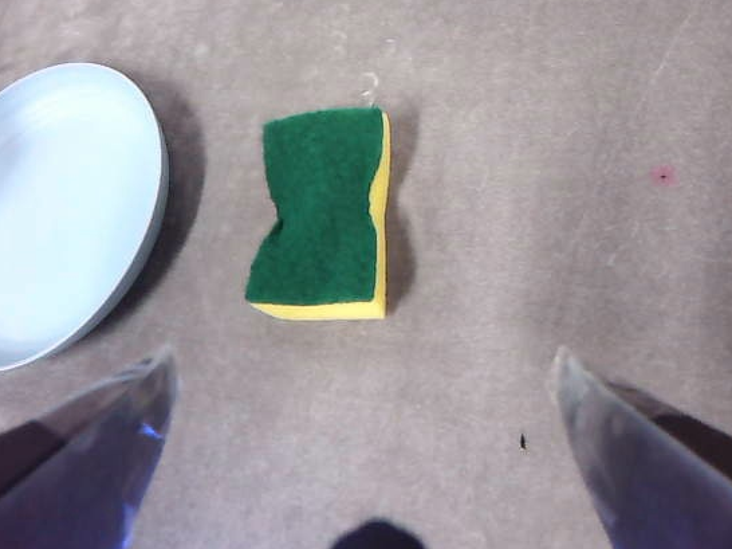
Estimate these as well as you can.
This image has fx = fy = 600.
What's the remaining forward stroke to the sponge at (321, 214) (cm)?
15.7 centimeters
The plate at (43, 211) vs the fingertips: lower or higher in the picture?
Higher
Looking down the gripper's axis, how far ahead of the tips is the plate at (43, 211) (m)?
0.258 meters
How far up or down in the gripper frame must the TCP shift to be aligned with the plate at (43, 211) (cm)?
Down 4.6 centimeters
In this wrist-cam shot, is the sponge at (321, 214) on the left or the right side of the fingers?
Left
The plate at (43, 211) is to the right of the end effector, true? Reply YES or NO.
NO
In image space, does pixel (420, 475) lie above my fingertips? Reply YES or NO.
NO
